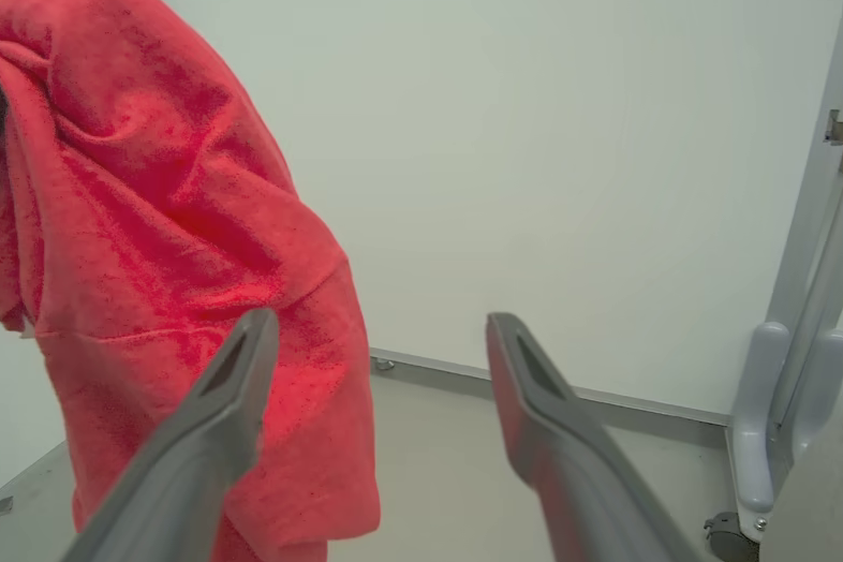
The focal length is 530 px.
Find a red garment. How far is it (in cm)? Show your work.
Position in the image: (144, 228)
Opposite edges: (42, 349), (330, 234)
Span in the image = √((330 − 42)² + (349 − 234)²) = 310 px
Physical span ≈ 9.4 cm
Depth = focal length × physical span ÷ span in the image = 530 × 9.4 ÷ 310 = 16.1 cm
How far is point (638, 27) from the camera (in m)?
0.595
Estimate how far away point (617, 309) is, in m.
0.747
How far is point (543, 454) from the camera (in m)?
0.081
